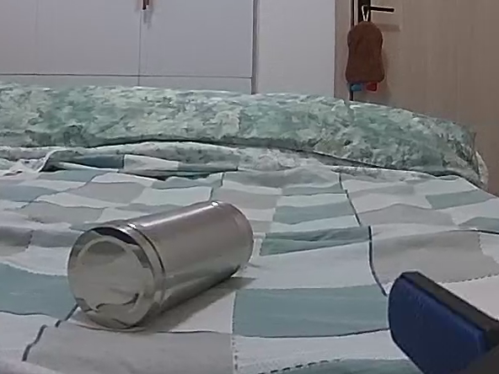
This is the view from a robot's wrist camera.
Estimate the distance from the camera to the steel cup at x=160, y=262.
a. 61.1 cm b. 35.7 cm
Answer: b
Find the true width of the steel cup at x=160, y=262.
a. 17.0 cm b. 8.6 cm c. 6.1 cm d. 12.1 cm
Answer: c
